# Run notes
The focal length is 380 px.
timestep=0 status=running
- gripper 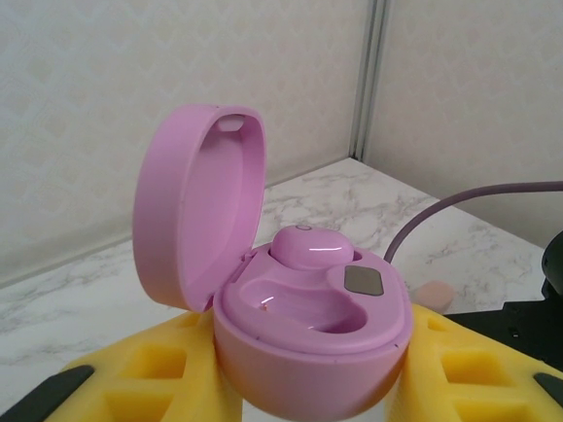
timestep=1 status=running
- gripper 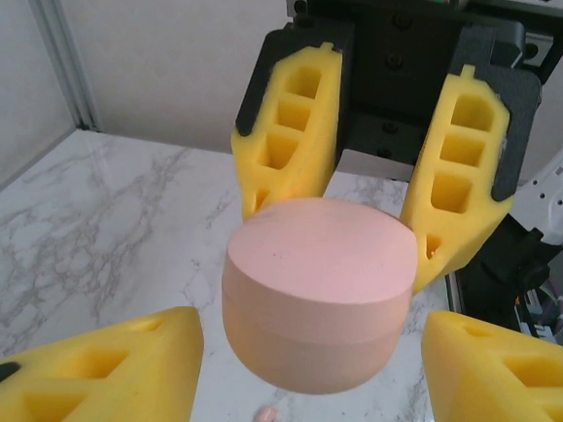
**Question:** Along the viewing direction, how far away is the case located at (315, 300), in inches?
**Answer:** 2.5 in.

